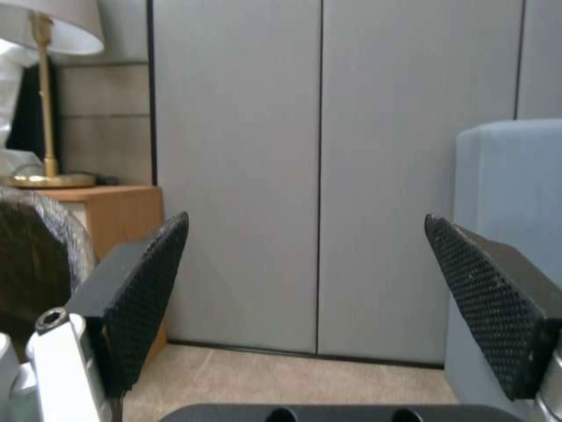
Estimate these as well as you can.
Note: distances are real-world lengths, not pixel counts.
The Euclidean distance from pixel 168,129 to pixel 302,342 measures seventy-two centimetres.
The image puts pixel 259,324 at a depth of one hundred one centimetres.
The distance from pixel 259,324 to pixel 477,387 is sixty-four centimetres.
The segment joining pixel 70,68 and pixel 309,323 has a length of one hundred eight centimetres.
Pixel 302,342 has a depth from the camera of ninety-nine centimetres.
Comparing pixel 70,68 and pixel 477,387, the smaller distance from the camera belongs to pixel 477,387.
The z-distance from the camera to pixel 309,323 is ninety-eight centimetres.
